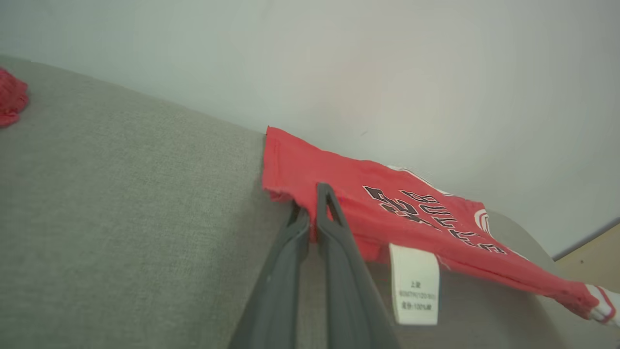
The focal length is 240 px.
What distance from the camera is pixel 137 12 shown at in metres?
0.349

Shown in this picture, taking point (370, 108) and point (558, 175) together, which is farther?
point (558, 175)

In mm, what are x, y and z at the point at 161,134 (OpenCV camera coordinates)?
(-158, -54, 245)

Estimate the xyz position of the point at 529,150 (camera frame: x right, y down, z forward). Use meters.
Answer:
(0.598, -0.094, 0.614)

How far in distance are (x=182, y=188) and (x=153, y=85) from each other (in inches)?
13.10

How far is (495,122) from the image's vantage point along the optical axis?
0.547m

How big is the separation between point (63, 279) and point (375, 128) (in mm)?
525

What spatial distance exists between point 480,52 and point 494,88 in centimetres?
9.9

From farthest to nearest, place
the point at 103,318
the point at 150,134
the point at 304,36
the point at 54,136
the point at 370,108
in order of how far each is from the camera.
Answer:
the point at 370,108 → the point at 304,36 → the point at 150,134 → the point at 54,136 → the point at 103,318

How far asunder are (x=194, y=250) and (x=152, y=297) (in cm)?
3.9

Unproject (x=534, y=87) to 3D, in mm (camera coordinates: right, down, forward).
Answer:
(499, -220, 497)

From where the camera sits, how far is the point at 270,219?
8.66 inches

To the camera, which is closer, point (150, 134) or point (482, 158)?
point (150, 134)

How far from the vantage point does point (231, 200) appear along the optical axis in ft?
0.713

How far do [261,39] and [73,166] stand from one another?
0.336 meters

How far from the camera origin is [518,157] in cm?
62.2

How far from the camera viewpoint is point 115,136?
8.49 inches

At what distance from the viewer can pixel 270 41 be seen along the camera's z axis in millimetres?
397

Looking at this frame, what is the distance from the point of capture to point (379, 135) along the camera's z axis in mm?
539

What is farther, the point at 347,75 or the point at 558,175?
the point at 558,175

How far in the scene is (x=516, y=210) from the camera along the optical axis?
0.769 metres

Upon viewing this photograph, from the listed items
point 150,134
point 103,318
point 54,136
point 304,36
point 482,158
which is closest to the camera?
point 103,318

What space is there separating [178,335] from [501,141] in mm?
754
